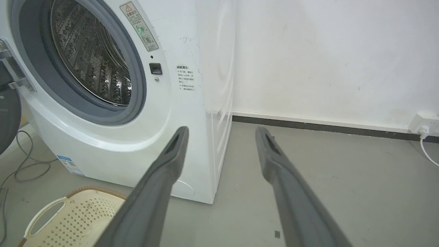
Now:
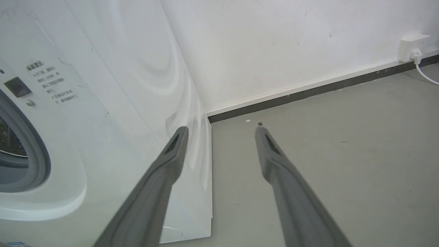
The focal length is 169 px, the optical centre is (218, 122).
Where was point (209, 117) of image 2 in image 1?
[233, 116]
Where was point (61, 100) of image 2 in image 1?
[184, 88]
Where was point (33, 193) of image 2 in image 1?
[109, 128]
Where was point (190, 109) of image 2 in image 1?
[227, 107]
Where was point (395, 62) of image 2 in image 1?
[405, 129]
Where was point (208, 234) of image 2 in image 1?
[211, 202]
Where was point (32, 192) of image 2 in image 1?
[108, 127]
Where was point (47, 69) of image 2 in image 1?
[188, 71]
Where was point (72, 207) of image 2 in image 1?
[133, 147]
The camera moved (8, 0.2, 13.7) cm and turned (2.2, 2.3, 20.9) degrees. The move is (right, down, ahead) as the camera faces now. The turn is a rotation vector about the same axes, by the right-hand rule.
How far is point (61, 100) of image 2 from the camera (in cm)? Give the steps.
Same point in image 1: (184, 88)
Lens distortion: small
With the camera's turn undone = (184, 88) rotated by (-2.2, -2.3, -20.9) degrees = (168, 110)
Shift in x = 168 - 61 = 107 px
Pixels from centre = 168 - 218 = -50 px
Depth = (focal length * move right - pixels from centre * move ahead) / shift = (169 * 8 - (-50) * 13.7) / 107 = (1352 - (-685)) / 107 = 2037 / 107 = 19.0 cm
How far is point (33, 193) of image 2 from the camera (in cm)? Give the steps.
Same point in image 1: (109, 128)
Lens distortion: too large to triangulate
Depth by eye: about 32.9 cm
